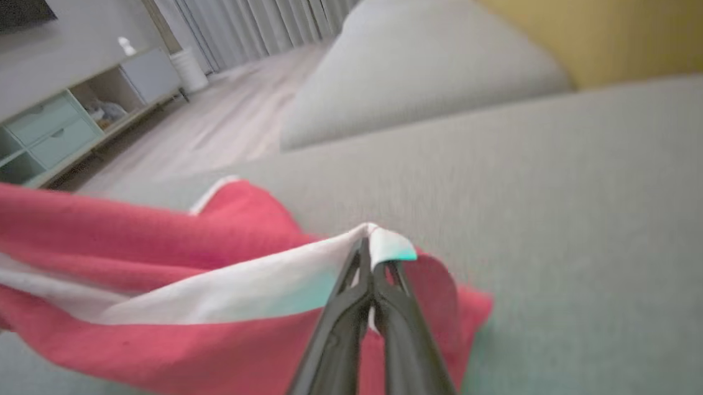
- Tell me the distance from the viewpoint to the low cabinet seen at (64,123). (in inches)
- around 75.4 in
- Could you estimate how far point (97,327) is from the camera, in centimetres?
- around 13.8 cm
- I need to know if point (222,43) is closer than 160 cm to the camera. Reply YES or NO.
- NO
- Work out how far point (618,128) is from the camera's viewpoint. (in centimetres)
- around 26.3 cm
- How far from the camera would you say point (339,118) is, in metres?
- around 0.591 m
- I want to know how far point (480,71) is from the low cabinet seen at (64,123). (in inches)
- around 94.5 in
